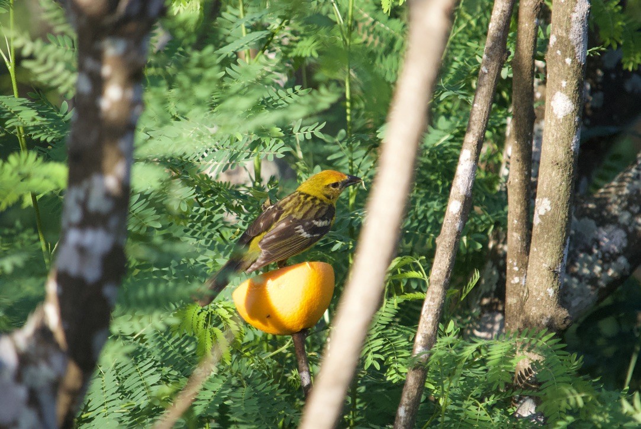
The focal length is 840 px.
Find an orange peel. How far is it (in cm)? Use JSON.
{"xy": [286, 297], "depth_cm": 61.6}
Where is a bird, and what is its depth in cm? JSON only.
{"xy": [284, 229], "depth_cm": 69.7}
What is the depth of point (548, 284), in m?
0.700
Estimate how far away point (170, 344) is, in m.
0.676
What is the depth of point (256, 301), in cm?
61.8
